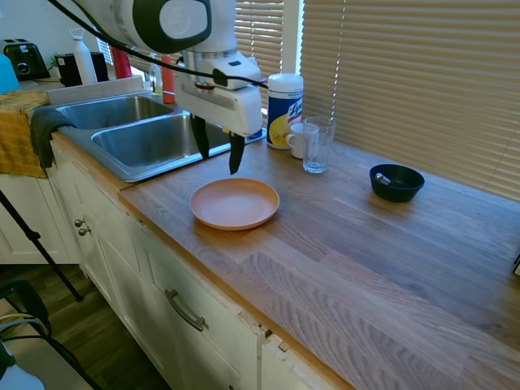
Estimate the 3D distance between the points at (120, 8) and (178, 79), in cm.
18.5
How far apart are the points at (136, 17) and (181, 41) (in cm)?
5.7
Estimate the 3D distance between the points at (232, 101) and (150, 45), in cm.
14.5
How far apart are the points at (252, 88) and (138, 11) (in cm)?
18.5
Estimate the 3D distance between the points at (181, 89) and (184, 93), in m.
0.010
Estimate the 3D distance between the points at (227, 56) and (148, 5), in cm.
13.9
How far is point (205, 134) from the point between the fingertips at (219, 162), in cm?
6.3
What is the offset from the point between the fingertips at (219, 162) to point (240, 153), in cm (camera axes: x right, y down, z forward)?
4.4, -1.3, -5.0
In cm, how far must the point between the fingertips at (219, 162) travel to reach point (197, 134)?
7.1
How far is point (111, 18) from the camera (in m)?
0.423
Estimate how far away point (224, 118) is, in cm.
53.6
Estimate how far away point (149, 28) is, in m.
0.389
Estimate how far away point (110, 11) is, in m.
0.418
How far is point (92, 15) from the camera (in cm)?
44.9
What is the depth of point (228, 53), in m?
0.488
